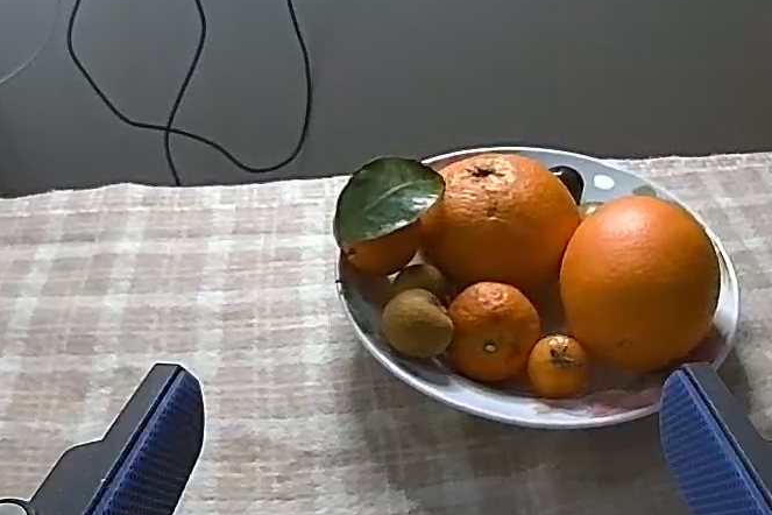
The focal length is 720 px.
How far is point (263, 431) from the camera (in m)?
0.272
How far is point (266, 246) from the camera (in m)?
0.367
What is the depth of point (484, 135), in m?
0.765
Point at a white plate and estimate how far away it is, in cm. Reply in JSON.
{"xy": [617, 397], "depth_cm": 26.4}
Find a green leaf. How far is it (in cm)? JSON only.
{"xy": [384, 198], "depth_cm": 28.8}
